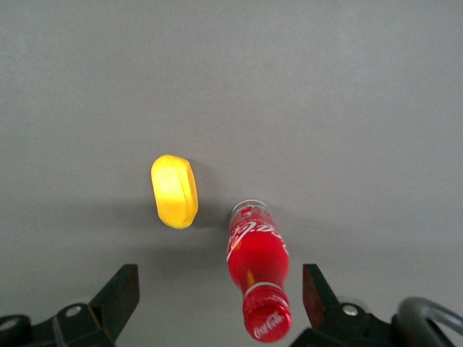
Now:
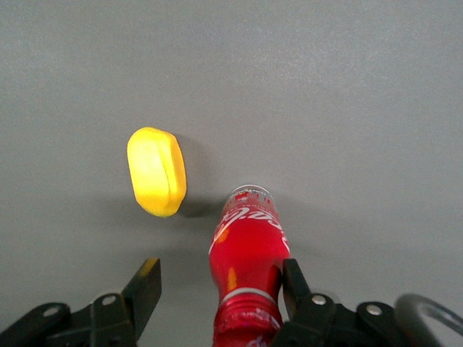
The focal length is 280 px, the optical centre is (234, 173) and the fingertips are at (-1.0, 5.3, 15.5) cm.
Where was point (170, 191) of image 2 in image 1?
[187, 208]
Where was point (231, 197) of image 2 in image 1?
[237, 211]
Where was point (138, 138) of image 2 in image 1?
[160, 165]
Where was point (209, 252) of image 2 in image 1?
[228, 257]
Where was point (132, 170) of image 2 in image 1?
[155, 191]
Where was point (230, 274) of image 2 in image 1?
[249, 273]
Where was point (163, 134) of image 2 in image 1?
[180, 161]
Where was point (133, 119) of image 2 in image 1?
[151, 146]
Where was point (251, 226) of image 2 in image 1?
[260, 237]
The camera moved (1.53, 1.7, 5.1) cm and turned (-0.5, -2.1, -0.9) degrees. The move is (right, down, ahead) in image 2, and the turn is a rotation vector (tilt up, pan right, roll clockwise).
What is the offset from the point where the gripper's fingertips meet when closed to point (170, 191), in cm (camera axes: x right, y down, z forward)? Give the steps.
Same point in image 1: (187, 208)
Lens distortion: small
Without the rotation = (187, 208) rotated by (0.5, 2.1, 0.9) degrees = (197, 205)
Parallax in x = 197 - 170 = 27 px
Pixels from centre = 197 - 234 = -37 px
Depth = (focal length * move right - pixels from centre * move ahead) / parallax = (280 * 1.53 - (-37) * 5.1) / 27 = (428.4 - (-188.7)) / 27 = 617.1 / 27 = 22.9 cm
Right of the camera = (x - centre x) * depth / focal length = (170 - 234) * 22.9 / 280 = -5.2 cm
Down from the camera = (y - centre y) * depth / focal length = (191 - 173) * 22.9 / 280 = 1.5 cm
Offset = (right, down, depth) - fingertips = (-5.2, 1.5, 22.9) - (-1.0, 5.3, 15.5) = (-4.2, -3.8, 7.4) cm
Between the fingers? no
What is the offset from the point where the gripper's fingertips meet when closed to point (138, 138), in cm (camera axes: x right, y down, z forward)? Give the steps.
Same point in image 1: (160, 165)
Lens distortion: small
Without the rotation = (160, 165) rotated by (0.5, 2.1, 0.9) degrees = (171, 162)
Parallax in x = 171 - 138 = 33 px
Pixels from centre = 171 - 234 = -63 px
Depth = (focal length * move right - pixels from centre * move ahead) / parallax = (280 * 1.53 - (-63) * 5.1) / 33 = (428.4 - (-321.3)) / 33 = 749.7 / 33 = 22.7 cm
Right of the camera = (x - centre x) * depth / focal length = (138 - 234) * 22.7 / 280 = -7.8 cm
Down from the camera = (y - centre y) * depth / focal length = (138 - 173) * 22.7 / 280 = -2.8 cm
Offset = (right, down, depth) - fingertips = (-7.8, -2.8, 22.7) - (-1.0, 5.3, 15.5) = (-6.8, -8.1, 7.2) cm
Between the fingers? no
